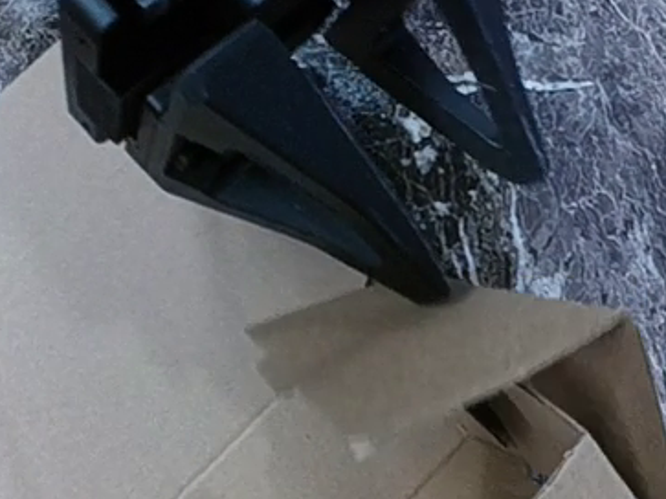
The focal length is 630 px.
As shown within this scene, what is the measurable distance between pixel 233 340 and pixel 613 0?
0.225 metres

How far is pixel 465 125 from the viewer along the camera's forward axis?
0.171 meters

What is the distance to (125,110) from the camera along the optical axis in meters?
0.127

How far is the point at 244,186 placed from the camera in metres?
0.152

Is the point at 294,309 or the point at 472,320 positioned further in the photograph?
the point at 294,309

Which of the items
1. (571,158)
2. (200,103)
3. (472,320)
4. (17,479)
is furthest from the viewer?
(571,158)

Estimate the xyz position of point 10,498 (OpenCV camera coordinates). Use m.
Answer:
(-0.119, 0.088, 0.196)

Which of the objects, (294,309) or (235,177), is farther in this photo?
(294,309)

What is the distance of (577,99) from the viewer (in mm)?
245

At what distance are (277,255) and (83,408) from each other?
88 millimetres

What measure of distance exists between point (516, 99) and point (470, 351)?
0.214 ft

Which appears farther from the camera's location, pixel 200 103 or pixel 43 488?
pixel 43 488

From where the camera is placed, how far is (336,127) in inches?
4.63

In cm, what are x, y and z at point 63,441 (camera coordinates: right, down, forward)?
(-9.6, 6.7, 20.2)

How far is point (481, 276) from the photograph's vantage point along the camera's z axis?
0.227 m

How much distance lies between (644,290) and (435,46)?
131 mm

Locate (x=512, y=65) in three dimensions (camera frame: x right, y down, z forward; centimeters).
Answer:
(4.4, -4.6, 14.6)

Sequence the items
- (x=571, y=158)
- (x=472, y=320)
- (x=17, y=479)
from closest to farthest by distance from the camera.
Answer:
1. (x=472, y=320)
2. (x=17, y=479)
3. (x=571, y=158)

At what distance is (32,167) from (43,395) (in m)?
0.084

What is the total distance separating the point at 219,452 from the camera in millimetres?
205

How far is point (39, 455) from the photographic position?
0.656ft

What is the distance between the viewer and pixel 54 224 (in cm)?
21.6

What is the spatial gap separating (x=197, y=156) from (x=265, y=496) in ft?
0.389
